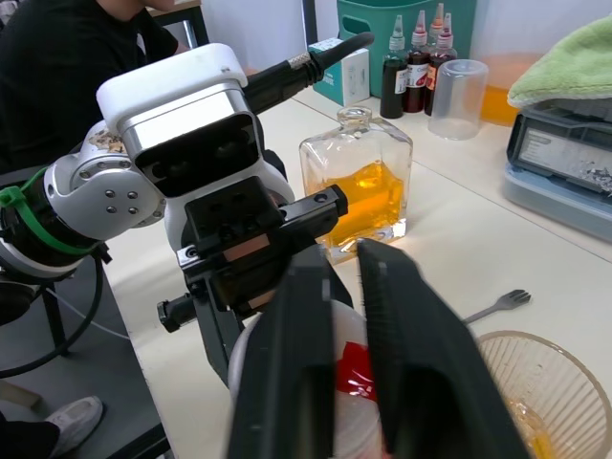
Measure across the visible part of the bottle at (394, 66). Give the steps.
Actual span ≈ 3.4 cm
Opposite edges: (384, 66), (407, 67)
Apparent span = √((407 − 384)² + (67 − 66)²) = 23 px
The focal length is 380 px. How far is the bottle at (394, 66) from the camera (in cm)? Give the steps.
Depth = focal length × actual span ÷ apparent span = 380 × 3.4 ÷ 23 = 56.2 cm
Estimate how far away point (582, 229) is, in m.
0.362
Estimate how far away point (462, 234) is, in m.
0.390
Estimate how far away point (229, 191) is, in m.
0.143
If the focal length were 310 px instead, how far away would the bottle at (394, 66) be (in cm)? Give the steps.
Depth = focal length × actual span ÷ apparent span = 310 × 3.4 ÷ 23 = 45.8 cm
